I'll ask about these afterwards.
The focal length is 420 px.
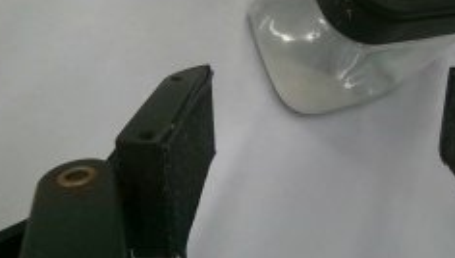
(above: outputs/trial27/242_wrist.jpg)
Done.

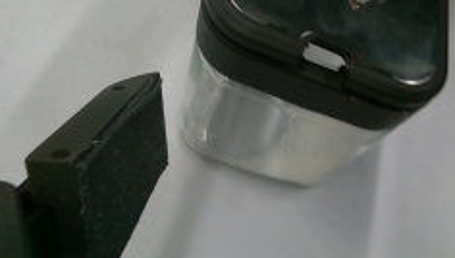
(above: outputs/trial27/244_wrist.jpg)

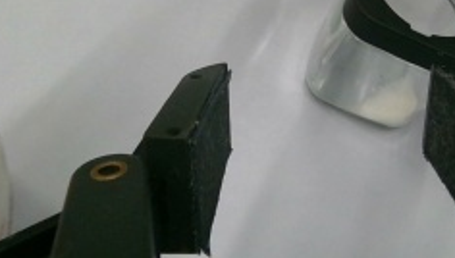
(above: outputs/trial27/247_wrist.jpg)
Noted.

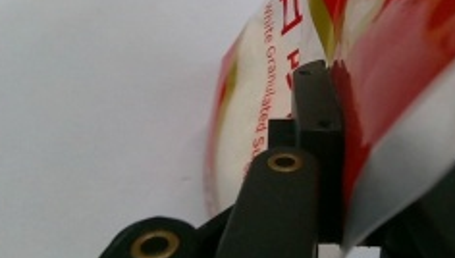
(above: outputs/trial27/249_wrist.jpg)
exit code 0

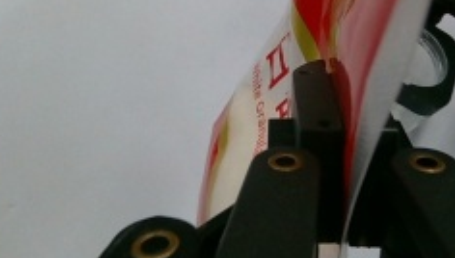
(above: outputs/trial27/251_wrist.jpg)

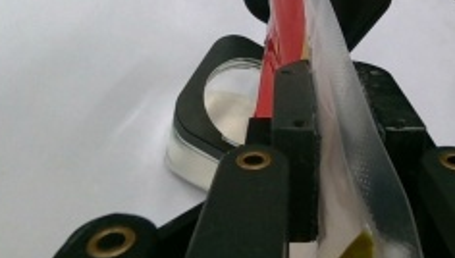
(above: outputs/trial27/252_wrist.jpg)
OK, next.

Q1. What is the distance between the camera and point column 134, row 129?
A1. 308 mm

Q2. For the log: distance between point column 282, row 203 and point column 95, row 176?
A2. 245 mm

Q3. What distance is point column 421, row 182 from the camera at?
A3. 70 mm

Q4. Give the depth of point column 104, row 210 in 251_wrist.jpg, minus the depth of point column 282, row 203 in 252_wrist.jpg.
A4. 217 mm

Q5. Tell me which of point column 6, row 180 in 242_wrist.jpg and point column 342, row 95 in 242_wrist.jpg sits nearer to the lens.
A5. point column 6, row 180 in 242_wrist.jpg

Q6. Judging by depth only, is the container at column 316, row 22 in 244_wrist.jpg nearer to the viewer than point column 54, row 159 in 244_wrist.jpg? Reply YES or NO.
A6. NO

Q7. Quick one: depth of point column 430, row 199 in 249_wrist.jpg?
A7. 63 mm

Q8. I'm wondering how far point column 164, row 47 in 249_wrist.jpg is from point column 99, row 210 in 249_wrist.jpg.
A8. 97 mm

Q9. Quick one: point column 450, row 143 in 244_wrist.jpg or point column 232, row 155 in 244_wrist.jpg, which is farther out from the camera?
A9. point column 450, row 143 in 244_wrist.jpg

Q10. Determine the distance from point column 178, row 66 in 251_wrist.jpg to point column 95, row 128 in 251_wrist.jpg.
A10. 77 mm

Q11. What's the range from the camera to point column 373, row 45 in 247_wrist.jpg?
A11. 186 mm

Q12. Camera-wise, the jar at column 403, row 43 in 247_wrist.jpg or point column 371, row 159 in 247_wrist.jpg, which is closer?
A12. the jar at column 403, row 43 in 247_wrist.jpg

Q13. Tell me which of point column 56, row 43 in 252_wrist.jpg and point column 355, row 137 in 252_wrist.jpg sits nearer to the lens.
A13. point column 355, row 137 in 252_wrist.jpg

